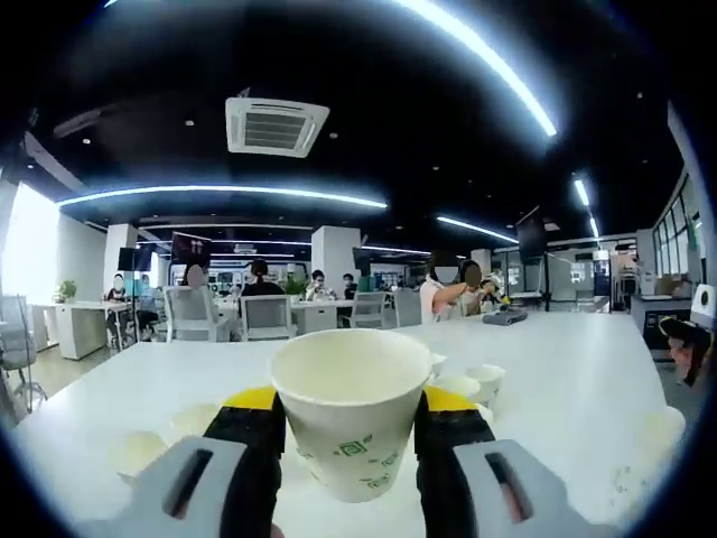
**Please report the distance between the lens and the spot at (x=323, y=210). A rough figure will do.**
4.83 metres

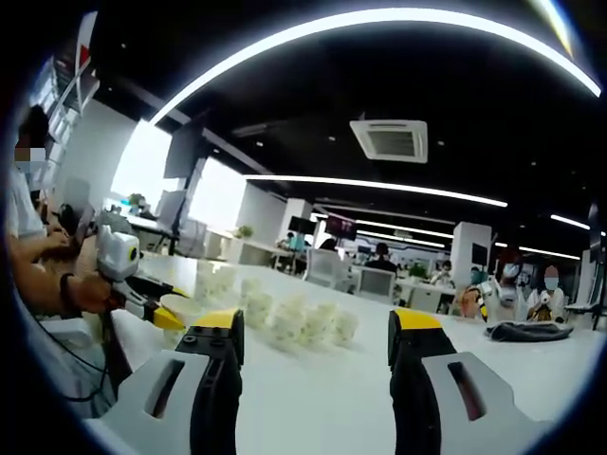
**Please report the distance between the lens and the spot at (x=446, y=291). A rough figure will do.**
2.24 metres

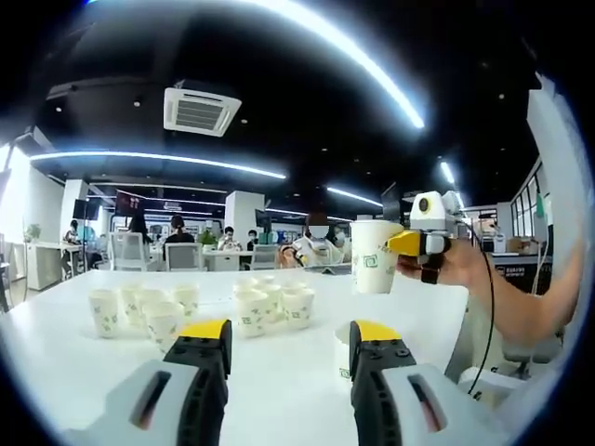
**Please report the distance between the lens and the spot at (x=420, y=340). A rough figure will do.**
0.28 metres

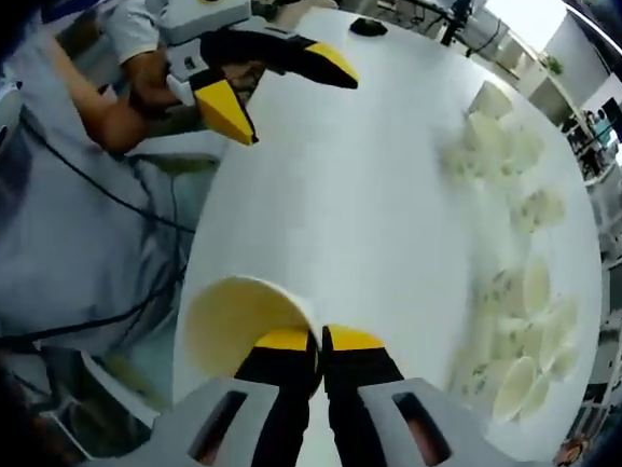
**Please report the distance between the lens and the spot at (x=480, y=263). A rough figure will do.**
0.22 metres

